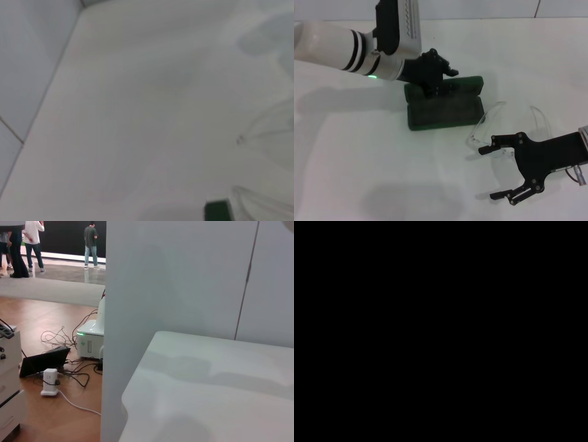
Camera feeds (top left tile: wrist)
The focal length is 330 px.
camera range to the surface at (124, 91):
46.8 cm.
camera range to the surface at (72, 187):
37.6 cm.
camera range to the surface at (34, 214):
36.7 cm.
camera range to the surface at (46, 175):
40.3 cm.
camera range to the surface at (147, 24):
57.7 cm.
